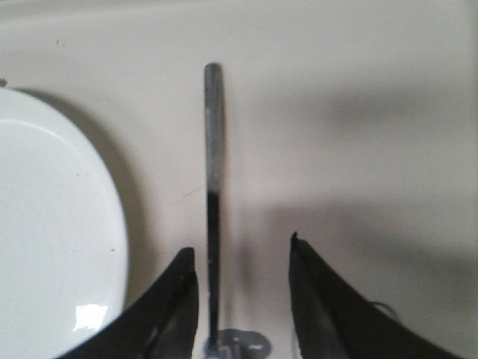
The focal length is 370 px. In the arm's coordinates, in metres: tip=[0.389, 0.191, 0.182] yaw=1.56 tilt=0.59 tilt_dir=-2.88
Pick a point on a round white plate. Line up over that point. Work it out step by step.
Round white plate: pixel (63, 263)
Where the gripper would land: (268, 264)
Gap right in the picture: about -0.103 m
Gap up in the picture: about 0.003 m
Picture right, in the arm's axes = (cos(yaw), sin(yaw)) = (cos(1.56), sin(1.56)) = (0.011, 1.000)
Picture up, in the arm's axes = (-sin(yaw), cos(yaw)) = (-1.000, 0.011)
Move = gap right * picture right + gap up * picture up = -0.103 * (0.011, 1.000) + 0.003 * (-1.000, 0.011) = (-0.004, -0.103) m
Goal = tip + move = (0.389, 0.191) + (-0.004, -0.103) = (0.385, 0.088) m
Distance to move = sqrt((-0.004)^2 + (-0.103)^2) = 0.103 m
Lined up before the move (within 0.02 m)? 0.103 >= 0.02, so no
